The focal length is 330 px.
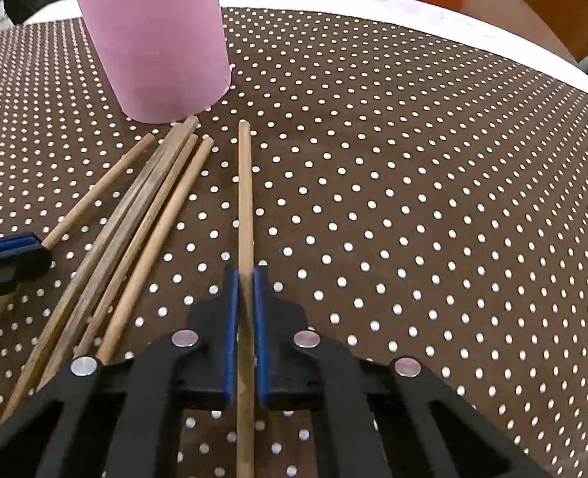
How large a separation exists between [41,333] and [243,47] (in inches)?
9.21

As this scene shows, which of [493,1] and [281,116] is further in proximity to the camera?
[493,1]

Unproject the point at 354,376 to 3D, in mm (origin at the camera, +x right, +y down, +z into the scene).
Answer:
(14, 31, 69)

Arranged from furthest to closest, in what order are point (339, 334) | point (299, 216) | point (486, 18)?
point (486, 18)
point (299, 216)
point (339, 334)

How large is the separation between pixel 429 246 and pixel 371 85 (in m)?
0.118

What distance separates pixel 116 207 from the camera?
5.71 inches

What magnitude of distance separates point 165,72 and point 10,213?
13.1cm

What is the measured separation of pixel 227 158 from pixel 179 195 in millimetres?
34

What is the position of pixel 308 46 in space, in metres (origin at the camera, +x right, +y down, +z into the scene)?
(0.015, -0.146, 0.218)

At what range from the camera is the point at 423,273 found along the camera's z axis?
5.54 inches

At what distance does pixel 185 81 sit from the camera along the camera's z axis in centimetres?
16.0

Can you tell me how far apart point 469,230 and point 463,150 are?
2.18 inches

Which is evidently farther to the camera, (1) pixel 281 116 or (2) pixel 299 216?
(1) pixel 281 116

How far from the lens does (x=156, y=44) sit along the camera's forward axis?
0.132 m

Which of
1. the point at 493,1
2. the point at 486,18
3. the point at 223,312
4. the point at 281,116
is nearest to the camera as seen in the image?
the point at 223,312

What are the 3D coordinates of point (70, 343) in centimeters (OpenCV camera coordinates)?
(-9.5, 5.1, 11.4)

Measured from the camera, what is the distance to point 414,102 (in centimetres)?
19.2

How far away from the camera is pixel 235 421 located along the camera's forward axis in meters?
0.111

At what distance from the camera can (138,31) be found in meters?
0.121

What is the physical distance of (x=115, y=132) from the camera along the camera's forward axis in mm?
176

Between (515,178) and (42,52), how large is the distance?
1.469 feet

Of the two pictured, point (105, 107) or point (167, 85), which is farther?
point (105, 107)

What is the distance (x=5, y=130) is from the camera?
0.579 feet
